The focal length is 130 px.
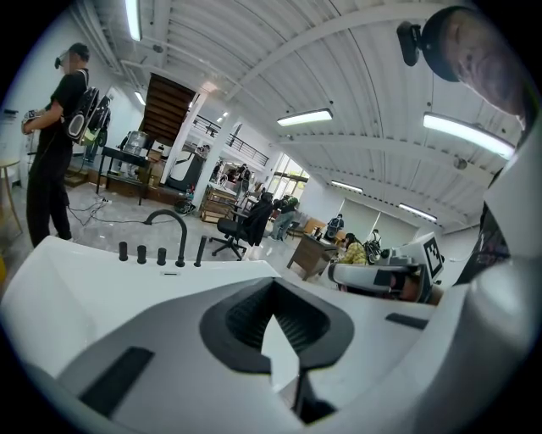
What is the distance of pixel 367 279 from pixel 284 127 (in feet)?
11.553

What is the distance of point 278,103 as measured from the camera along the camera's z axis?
2.027 meters

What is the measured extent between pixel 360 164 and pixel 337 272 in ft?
11.961

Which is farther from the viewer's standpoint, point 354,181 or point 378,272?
point 354,181

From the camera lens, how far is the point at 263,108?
7.584 ft

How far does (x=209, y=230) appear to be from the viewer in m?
2.241

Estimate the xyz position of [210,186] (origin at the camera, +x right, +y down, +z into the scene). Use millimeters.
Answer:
(-1407, -667, 2679)

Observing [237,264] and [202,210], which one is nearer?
[237,264]

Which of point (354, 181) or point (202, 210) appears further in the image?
point (354, 181)

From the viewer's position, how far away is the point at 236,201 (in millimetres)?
3032

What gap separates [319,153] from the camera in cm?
336.3

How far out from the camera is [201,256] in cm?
62.9

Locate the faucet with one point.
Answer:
(182, 241)

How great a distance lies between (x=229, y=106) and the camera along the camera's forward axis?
7.579 ft

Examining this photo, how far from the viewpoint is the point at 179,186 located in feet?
8.864

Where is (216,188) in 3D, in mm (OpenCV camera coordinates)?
(-1230, -589, 2622)

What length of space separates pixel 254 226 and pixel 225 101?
9.406ft

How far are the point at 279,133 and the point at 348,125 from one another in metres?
1.975
